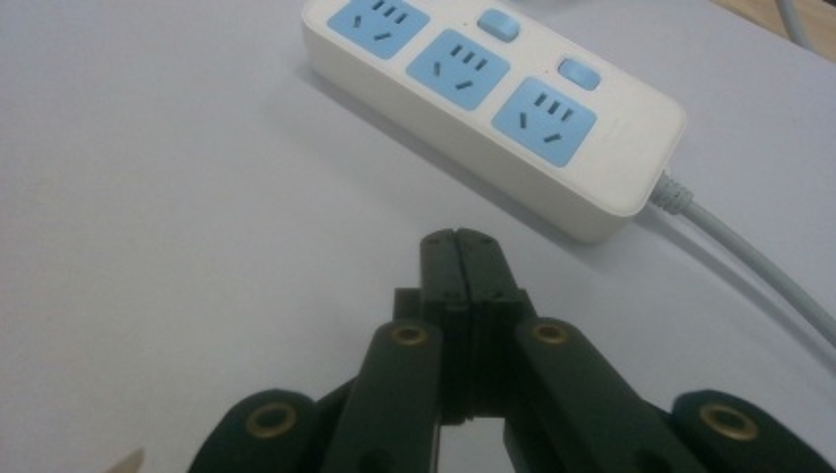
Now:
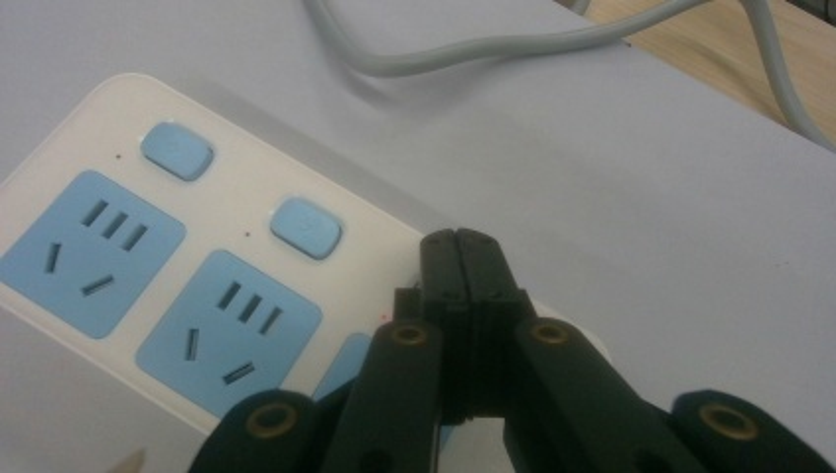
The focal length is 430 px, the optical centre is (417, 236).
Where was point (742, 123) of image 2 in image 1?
[765, 39]
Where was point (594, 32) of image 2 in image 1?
out of view
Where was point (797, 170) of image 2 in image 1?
[807, 70]
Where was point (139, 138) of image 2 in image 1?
out of view
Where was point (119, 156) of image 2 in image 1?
out of view
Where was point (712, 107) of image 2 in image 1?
[743, 28]
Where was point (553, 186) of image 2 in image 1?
[633, 58]
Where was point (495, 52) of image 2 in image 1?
out of view
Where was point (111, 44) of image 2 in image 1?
out of view
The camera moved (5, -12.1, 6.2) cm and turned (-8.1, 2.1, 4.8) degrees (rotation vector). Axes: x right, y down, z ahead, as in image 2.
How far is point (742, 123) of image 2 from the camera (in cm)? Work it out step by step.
Same point in image 1: (765, 39)
Lens distortion: small
With the camera's turn undone = (765, 39) rotated by (8.1, -2.1, -4.8) degrees = (746, -63)
Disparity in y = -63 - 123 = -186 px
Pixels from centre = -63 - 236 = -299 px
Depth = (focal length * move down - pixels from centre * move ahead) / disparity = (430 * (-12.1) - (-299) * 6.2) / (-186) = (-5203 - (-1853.8)) / (-186) = -3349.2 / (-186) = 18.0 cm
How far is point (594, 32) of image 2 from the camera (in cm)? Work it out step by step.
Same point in image 1: out of view, so can't triangulate
Depth by eye ~ 17.5 cm
